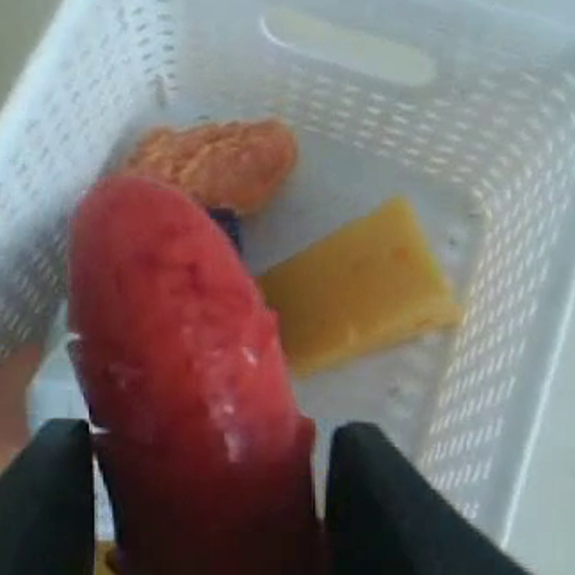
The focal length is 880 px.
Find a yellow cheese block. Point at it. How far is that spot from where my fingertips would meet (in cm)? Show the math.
Where the fingertips would meet: pixel (217, 487), depth ≈ 12.0 cm
Yellow cheese block: pixel (365, 289), depth ≈ 25.6 cm
Forward = object depth - fingertip depth = 25.6 - 12.0 = 13.6 cm
Right of the fingertips ≈ 4.5 cm
Down from the fingertips ≈ -2.0 cm
Distance = √(forward² + right² + down²) = √(13.6² + 4.5² + (-2.0)²) = 14.5 cm
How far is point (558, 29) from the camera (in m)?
0.223
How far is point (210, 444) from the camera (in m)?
0.099
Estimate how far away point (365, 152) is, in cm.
30.3
